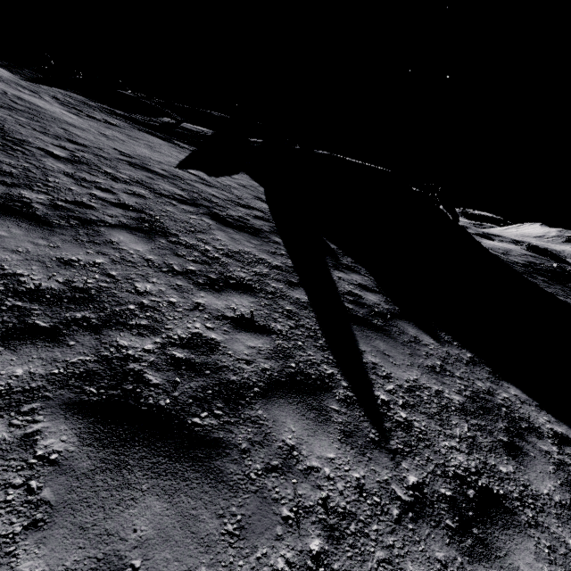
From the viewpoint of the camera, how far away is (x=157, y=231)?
5621 millimetres

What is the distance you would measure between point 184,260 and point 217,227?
2.31 meters

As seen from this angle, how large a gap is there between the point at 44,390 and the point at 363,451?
2.95 meters

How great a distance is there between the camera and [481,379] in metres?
5.29

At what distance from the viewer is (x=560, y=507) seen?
3281 mm

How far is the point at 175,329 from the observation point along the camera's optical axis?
345 cm

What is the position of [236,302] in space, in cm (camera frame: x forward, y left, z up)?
(449, 76, -26)

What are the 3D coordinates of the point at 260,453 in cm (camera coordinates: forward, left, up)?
(252, 22, -148)

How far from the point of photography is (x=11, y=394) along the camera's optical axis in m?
2.19

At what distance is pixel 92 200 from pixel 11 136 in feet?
13.6

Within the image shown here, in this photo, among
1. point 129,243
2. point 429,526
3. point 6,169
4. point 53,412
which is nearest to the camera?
point 53,412

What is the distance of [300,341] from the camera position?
4211mm

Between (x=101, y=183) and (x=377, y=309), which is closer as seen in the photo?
(x=377, y=309)

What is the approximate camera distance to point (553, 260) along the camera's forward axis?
37562 millimetres

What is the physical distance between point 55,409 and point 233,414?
142 cm

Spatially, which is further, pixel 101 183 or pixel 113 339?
pixel 101 183

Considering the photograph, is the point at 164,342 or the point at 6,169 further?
the point at 6,169

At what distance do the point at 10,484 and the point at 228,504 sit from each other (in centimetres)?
138

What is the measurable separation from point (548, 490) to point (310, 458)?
10.3 ft

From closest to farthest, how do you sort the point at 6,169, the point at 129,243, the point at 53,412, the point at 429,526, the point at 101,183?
the point at 53,412
the point at 429,526
the point at 129,243
the point at 6,169
the point at 101,183

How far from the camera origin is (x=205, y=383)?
9.66 feet

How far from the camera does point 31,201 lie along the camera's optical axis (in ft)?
15.9

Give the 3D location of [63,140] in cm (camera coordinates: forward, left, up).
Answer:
(877, 681, 445)
